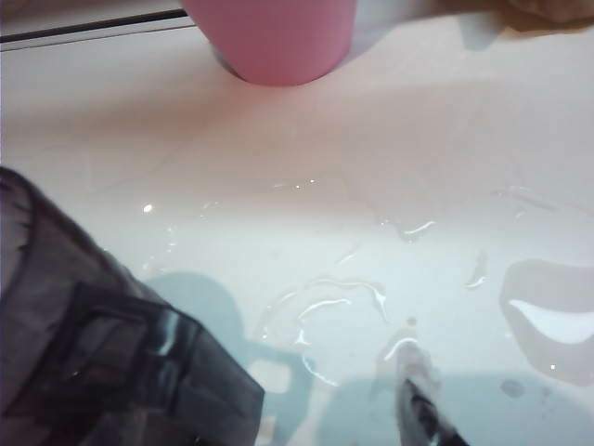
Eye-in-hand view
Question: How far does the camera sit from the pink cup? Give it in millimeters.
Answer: 234 mm

